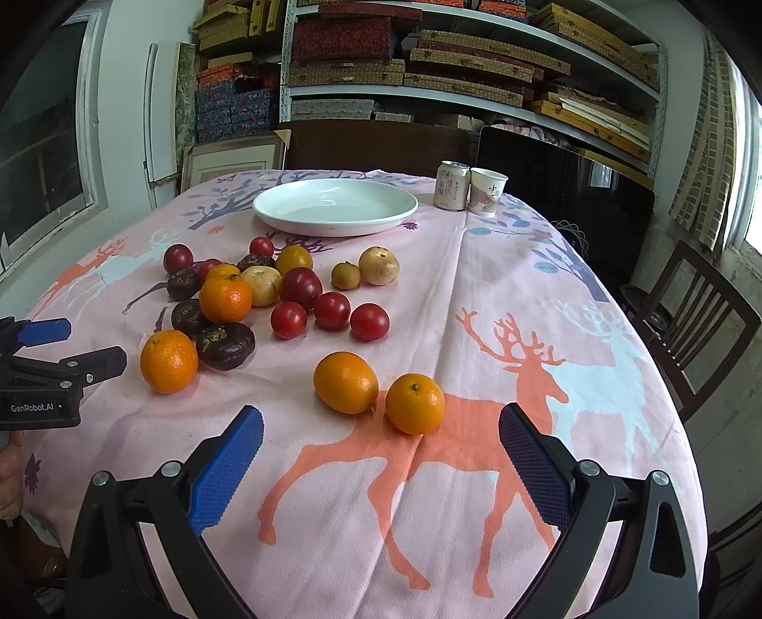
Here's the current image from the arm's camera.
To fix the centring error on the dark brown fruit near [223, 346], should the camera be rotated right or left?
left

For a person facing the camera, which one is on their left, the dark brown fruit near [223, 346] or the paper cup?
the paper cup

Which side of the paper cup needs a block so the red tomato near [369, 321] can't slide sideways into it, right or left, from the camera's view?
left

